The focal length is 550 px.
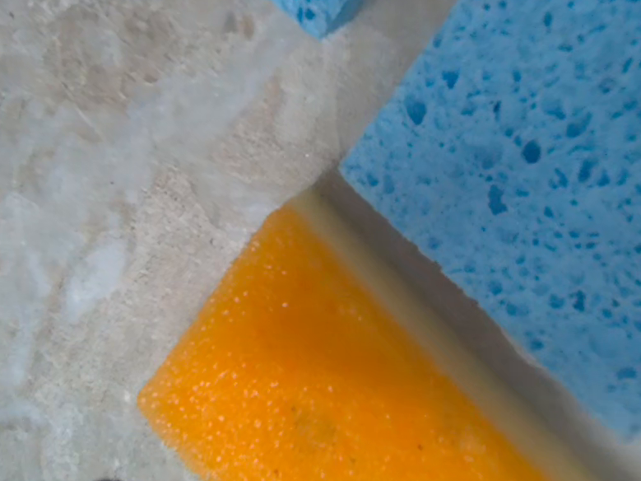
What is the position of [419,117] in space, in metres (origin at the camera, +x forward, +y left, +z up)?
(0.101, -0.019, 0.022)

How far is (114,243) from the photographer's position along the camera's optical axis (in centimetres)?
16.5

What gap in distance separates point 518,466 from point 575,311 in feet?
0.11

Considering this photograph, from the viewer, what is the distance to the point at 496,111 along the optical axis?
9.3 cm

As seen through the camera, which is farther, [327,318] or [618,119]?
[327,318]

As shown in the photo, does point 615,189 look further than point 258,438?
No

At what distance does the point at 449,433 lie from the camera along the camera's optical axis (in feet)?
0.36

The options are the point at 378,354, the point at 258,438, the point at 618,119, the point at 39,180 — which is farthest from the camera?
the point at 39,180

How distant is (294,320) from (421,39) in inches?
2.38

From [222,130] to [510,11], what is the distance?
0.07 meters

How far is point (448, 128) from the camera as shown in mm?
97

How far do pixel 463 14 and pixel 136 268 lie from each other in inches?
4.48

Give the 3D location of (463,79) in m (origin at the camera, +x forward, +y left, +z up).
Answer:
(0.093, -0.025, 0.027)

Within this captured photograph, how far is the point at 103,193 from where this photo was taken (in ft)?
0.53

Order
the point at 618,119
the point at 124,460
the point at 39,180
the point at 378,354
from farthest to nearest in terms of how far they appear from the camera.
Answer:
the point at 124,460 > the point at 39,180 > the point at 378,354 > the point at 618,119

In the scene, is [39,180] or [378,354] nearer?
[378,354]

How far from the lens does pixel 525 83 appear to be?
88 millimetres

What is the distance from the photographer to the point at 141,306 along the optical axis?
168 millimetres

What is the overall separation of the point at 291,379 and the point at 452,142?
60 mm

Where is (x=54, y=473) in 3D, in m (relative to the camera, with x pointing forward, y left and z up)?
(0.216, 0.091, -0.076)

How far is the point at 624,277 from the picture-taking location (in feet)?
0.30

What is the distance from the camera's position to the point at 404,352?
0.11 m

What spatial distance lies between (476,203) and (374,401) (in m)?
0.04
